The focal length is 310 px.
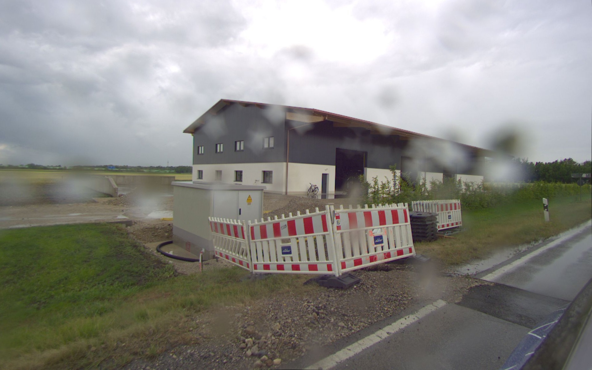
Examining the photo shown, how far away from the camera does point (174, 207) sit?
1134 centimetres

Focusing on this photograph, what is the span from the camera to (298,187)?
30.8 metres

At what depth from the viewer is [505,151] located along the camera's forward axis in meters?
57.4

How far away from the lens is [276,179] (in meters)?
30.4

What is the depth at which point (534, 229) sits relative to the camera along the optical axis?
362 inches

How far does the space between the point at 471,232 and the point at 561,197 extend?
101 feet

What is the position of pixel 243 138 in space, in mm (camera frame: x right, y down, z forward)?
(-5565, -4736, 35080)

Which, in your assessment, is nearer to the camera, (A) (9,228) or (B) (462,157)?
(A) (9,228)

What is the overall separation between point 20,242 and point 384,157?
38.1 m

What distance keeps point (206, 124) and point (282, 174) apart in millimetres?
18308

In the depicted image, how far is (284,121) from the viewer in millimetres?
29391

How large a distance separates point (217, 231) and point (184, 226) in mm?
3750

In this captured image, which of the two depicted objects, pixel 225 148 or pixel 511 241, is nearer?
pixel 511 241

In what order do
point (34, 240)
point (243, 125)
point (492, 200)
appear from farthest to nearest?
point (243, 125) → point (492, 200) → point (34, 240)

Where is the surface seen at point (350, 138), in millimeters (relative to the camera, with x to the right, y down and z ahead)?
(6858, -4896, 35937)

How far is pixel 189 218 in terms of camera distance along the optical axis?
33.7 feet

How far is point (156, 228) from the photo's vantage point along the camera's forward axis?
473 inches

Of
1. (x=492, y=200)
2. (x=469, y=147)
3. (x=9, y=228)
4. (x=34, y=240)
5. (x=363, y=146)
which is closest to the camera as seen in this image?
(x=34, y=240)

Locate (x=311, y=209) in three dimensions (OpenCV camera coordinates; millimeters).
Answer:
(967, 1308, 14990)

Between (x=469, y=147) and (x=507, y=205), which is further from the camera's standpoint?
(x=469, y=147)

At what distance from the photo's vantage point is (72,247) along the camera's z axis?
7949 mm

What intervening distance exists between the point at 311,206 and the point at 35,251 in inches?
415

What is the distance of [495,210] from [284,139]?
17896 mm
